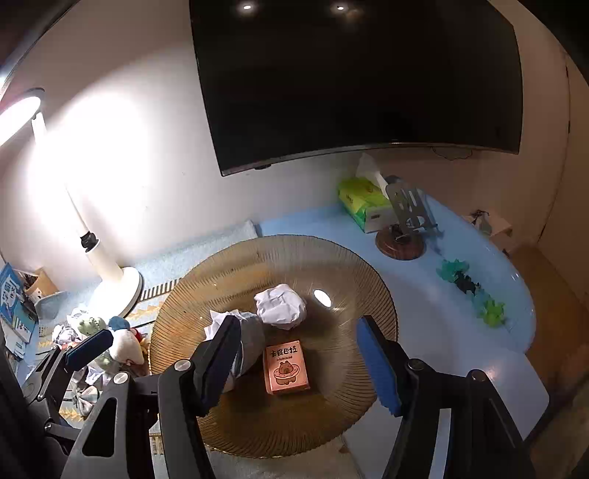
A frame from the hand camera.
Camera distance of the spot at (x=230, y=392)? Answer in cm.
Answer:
approx. 22.0 cm
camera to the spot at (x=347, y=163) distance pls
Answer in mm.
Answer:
approx. 451 mm
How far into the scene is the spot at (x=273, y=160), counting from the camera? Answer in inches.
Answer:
approx. 12.0 in
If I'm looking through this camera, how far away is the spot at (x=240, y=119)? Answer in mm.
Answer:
approx. 252 mm
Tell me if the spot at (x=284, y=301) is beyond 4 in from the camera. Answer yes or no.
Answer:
yes
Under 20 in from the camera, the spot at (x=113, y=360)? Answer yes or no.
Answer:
yes
